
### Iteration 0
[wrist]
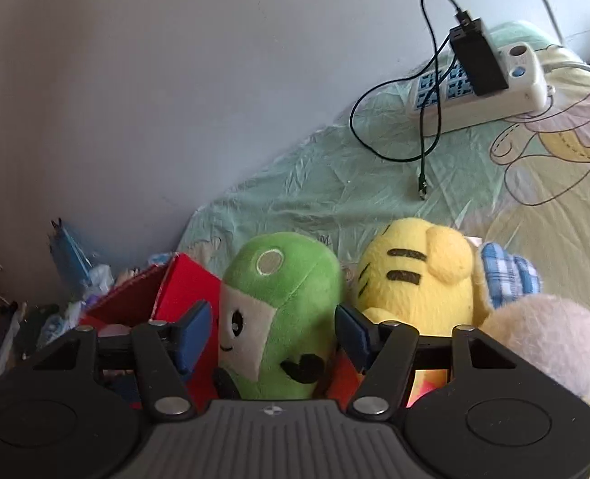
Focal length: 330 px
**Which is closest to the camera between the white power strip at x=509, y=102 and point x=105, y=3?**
The white power strip at x=509, y=102

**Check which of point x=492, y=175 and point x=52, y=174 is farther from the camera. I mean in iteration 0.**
Point x=52, y=174

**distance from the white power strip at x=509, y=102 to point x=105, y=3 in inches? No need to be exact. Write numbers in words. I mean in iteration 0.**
Twenty-six inches


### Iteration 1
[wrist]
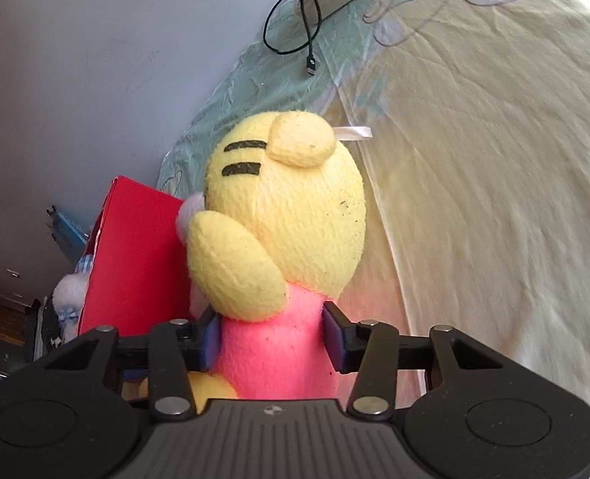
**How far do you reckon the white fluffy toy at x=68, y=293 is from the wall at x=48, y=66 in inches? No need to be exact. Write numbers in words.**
Twenty-one inches

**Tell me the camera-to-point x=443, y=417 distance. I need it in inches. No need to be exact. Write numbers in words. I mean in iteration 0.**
Two inches

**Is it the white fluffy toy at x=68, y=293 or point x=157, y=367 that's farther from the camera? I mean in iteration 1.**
The white fluffy toy at x=68, y=293

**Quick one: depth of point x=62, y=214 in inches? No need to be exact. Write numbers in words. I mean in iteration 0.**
Thirty-five inches

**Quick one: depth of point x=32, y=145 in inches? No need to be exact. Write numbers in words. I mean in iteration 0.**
Twenty-seven inches

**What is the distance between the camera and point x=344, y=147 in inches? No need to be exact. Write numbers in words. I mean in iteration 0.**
Twenty-two inches

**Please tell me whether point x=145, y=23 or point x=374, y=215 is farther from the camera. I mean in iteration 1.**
Point x=145, y=23

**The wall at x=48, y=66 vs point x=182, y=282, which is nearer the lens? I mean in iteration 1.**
Point x=182, y=282

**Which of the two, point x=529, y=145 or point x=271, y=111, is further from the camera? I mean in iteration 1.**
Point x=271, y=111

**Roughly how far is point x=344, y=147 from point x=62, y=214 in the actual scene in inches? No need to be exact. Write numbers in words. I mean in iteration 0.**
Thirty-five inches

